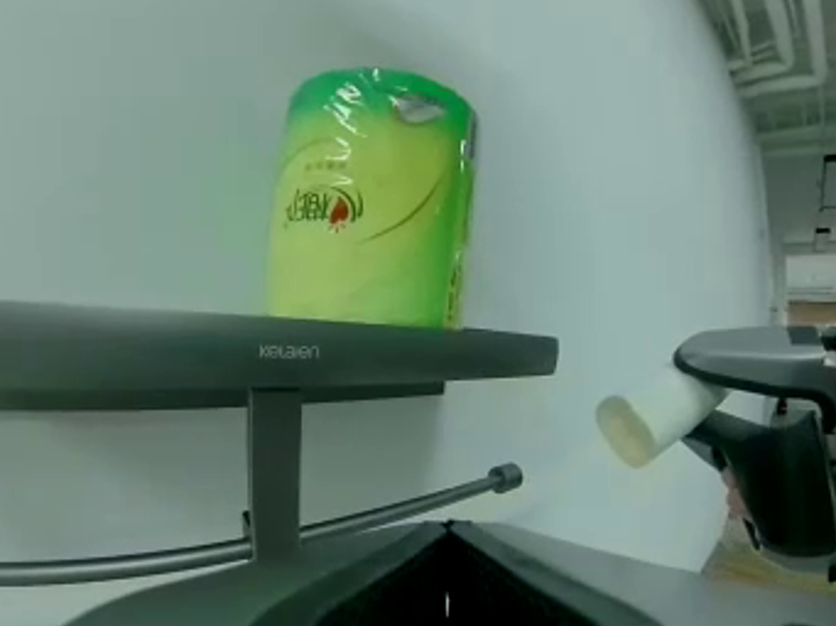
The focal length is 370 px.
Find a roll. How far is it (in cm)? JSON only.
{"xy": [376, 195], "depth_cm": 12.7}
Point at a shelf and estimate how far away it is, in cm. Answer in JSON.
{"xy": [160, 344], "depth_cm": 7.8}
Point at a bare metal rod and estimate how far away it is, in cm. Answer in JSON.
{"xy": [160, 563], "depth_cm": 9.4}
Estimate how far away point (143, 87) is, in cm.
12.7
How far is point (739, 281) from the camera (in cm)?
110.5
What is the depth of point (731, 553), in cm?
122.5
